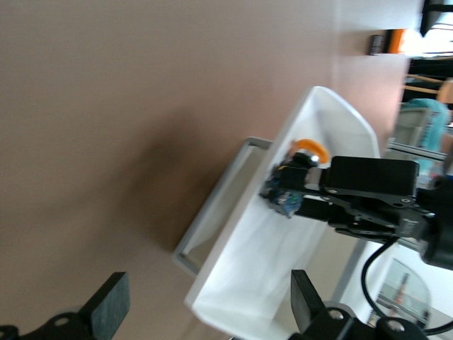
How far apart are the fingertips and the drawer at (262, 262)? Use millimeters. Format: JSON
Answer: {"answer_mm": 184}
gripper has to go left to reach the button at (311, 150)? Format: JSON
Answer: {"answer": false}
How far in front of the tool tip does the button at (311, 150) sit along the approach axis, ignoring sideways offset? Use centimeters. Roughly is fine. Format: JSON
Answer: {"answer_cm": 13}
